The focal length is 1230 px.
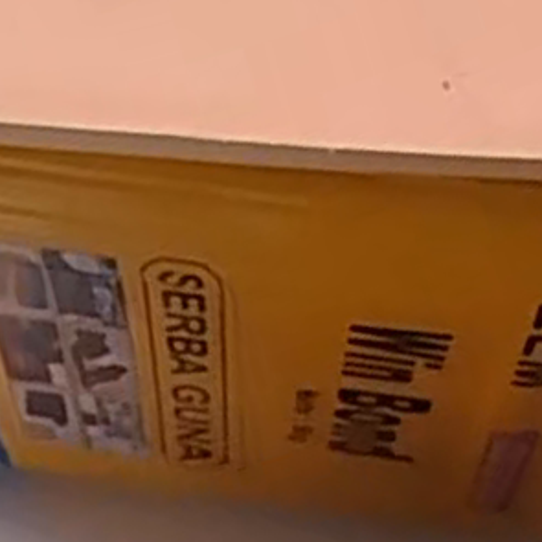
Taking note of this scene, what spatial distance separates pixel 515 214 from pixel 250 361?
0.112m

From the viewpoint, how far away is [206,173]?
0.303m

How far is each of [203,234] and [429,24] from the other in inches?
3.19

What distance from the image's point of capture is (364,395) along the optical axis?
15.49 inches

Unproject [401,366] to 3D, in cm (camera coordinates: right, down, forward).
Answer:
(3.9, 2.8, 37.3)

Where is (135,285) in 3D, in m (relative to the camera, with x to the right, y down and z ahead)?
(-0.038, 0.004, 0.356)

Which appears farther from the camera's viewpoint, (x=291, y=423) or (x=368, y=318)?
(x=291, y=423)

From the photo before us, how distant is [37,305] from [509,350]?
0.140m

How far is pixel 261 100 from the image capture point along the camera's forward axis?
11.41 inches

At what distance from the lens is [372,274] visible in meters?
0.334

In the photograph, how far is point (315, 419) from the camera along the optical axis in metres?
0.412

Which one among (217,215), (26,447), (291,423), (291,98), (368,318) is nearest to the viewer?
(291,98)

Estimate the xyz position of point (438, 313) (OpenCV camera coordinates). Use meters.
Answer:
(0.047, 0.012, 0.345)

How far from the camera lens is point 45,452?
0.467 meters

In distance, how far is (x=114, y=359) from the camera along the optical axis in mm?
398

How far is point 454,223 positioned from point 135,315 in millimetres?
108

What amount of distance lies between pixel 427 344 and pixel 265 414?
76 mm

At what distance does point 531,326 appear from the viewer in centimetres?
33.9

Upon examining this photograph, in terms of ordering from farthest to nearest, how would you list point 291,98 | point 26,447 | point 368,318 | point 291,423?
1. point 26,447
2. point 291,423
3. point 368,318
4. point 291,98

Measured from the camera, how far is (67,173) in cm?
31.6

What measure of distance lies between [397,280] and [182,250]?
0.058m
